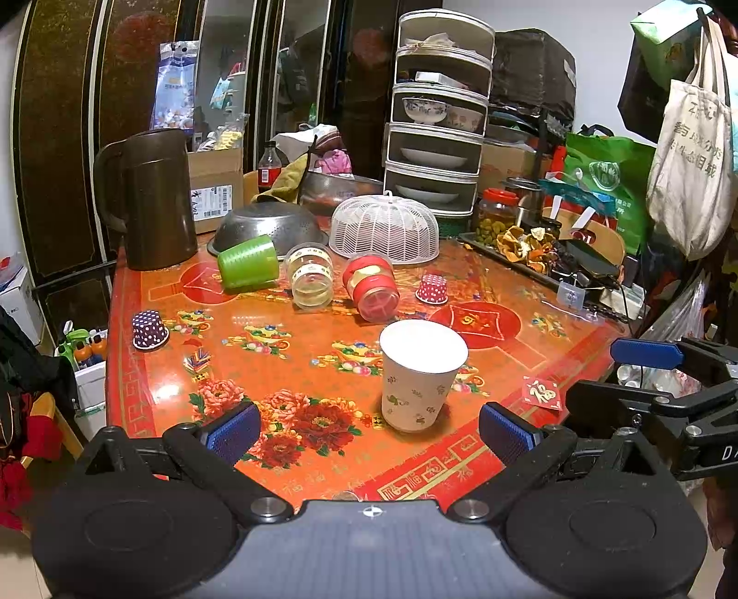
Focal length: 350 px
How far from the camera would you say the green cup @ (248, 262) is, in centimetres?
47.0 centimetres

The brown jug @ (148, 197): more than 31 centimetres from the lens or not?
yes

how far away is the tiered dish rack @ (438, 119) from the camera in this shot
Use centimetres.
65.9 centimetres

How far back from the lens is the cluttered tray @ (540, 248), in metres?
0.675 metres

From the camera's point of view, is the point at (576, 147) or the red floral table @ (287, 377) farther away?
the point at (576, 147)

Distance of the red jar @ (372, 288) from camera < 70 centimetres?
yes

